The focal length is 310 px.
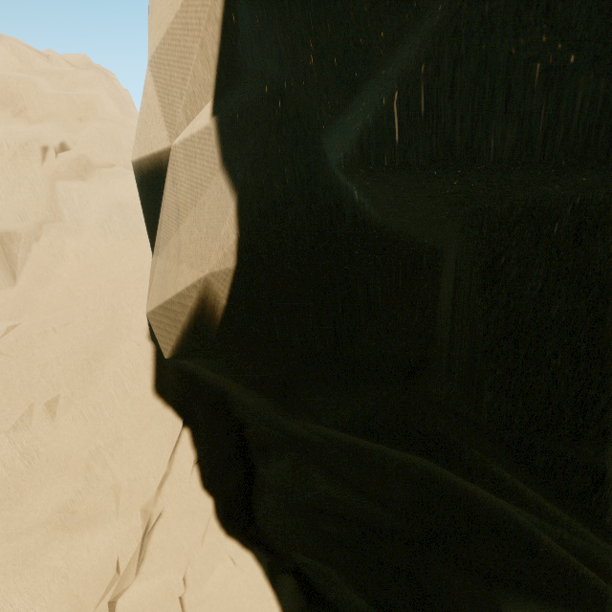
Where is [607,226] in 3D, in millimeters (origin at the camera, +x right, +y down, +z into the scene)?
(824, -218, 836)

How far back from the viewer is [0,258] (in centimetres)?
516

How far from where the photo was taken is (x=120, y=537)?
197 inches

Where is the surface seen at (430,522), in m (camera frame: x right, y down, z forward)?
(1.39, 2.41, 3.41)

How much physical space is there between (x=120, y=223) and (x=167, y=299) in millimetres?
4209

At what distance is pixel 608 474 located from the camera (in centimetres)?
89

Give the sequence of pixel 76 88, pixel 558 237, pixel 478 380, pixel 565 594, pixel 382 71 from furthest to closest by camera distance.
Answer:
pixel 76 88 → pixel 565 594 → pixel 478 380 → pixel 382 71 → pixel 558 237

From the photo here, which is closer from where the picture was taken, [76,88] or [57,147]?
[57,147]

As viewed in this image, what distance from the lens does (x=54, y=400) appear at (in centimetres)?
481

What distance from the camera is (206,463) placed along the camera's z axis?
22.5ft

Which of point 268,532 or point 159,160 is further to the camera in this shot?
point 268,532

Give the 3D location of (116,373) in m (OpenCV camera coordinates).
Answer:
(-3.26, 1.16, 5.26)

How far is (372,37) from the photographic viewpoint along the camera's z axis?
42.4 inches

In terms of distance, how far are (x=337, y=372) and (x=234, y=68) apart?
91.2 inches

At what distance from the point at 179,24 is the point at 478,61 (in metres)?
2.34

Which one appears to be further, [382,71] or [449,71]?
[382,71]

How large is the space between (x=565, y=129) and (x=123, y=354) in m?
6.22

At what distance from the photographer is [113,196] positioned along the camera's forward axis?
19.8 ft

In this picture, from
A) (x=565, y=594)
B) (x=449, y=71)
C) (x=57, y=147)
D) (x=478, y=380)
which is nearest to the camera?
(x=449, y=71)

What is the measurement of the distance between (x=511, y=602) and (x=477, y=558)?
1.27ft

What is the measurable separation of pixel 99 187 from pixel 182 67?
500 cm

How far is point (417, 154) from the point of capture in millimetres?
956

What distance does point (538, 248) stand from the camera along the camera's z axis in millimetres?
984
